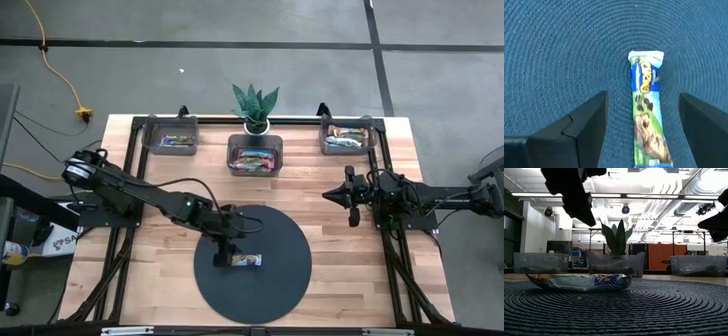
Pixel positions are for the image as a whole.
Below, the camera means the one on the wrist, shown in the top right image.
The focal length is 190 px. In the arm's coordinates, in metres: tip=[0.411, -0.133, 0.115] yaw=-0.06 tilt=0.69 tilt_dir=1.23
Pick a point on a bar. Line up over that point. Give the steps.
Bar: at (648, 114)
Spot straight below the gripper: (620, 114)
Gap right in the picture ≈ 0.026 m
Gap up in the picture ≈ -0.002 m
Picture right, in the arm's axes = (cos(yaw), sin(yaw)) = (cos(-0.06), sin(-0.06)) = (0.998, -0.060)
Picture up, in the arm's axes = (-sin(yaw), cos(yaw)) = (0.060, 0.998)
Move = gap right × picture right + gap up × picture up = 0.026 × (0.998, -0.060) + (-0.002) × (0.060, 0.998) = (0.026, -0.004) m
New position = tip + move = (0.411, -0.133) + (0.026, -0.004) = (0.437, -0.137) m
Length of the move = √(0.026² + (-0.004)²) = 0.026 m
Lined up already (within 0.02 m)? 0.026 ≥ 0.02, so no
